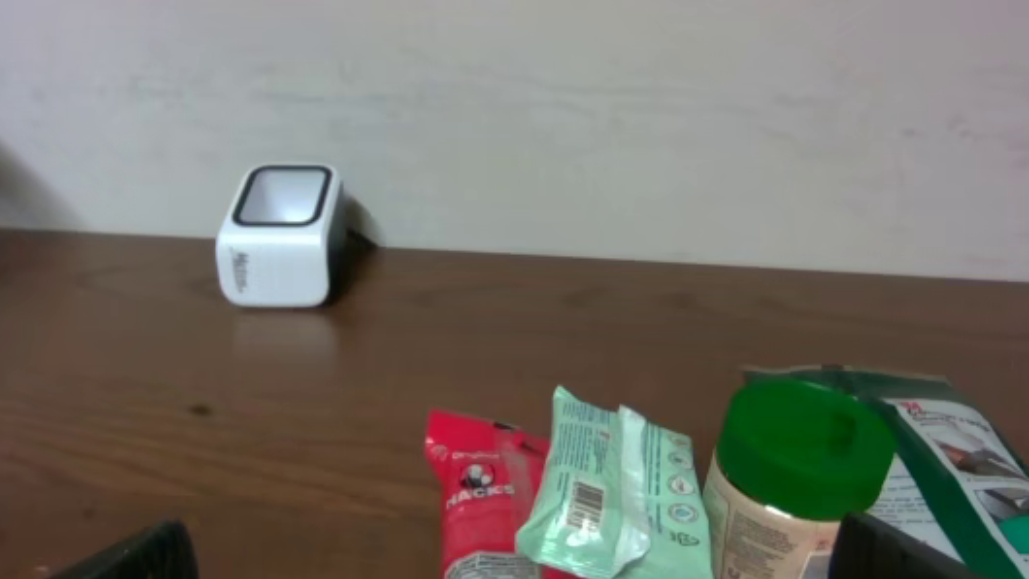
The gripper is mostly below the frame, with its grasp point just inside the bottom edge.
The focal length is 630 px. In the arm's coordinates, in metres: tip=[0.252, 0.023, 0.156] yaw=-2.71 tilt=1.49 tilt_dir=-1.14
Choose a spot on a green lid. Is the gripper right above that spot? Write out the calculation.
Green lid: pixel (806, 443)
Going straight down, the gripper lands: below the picture
Offset right in the picture ≈ 0.118 m
Offset up in the picture ≈ 0.132 m
Picture right, in the arm's axes = (cos(yaw), sin(yaw)) = (cos(-2.71), sin(-2.71)) = (-0.908, -0.418)
Picture up, in the arm's axes = (-sin(yaw), cos(yaw)) = (0.418, -0.908)
Move = offset right × picture right + offset up × picture up = 0.118 × (-0.908, -0.418) + 0.132 × (0.418, -0.908) = (-0.052, -0.169) m
Target = tip + move = (0.252, 0.023) + (-0.052, -0.169) = (0.200, -0.146) m
Distance to move = √((-0.052)² + (-0.169)²) = 0.177 m
Lined up (within 0.02 m)? 0.177 ≥ 0.02, so no
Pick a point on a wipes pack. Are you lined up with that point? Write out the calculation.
Wipes pack: pixel (616, 529)
Going straight down, the gripper lands: below the picture
Offset right in the picture ≈ 0.044 m
Offset up in the picture ≈ 0.119 m
Picture right, in the arm's axes = (cos(yaw), sin(yaw)) = (cos(-2.71), sin(-2.71)) = (-0.908, -0.418)
Picture up, in the arm's axes = (-sin(yaw), cos(yaw)) = (0.418, -0.908)
Move = offset right × picture right + offset up × picture up = 0.044 × (-0.908, -0.418) + 0.119 × (0.418, -0.908) = (0.010, -0.126) m
Target = tip + move = (0.252, 0.023) + (0.010, -0.126) = (0.262, -0.103) m
Distance to move = √(0.010² + (-0.126)²) = 0.126 m
Lined up (within 0.02 m)? 0.126 ≥ 0.02, so no
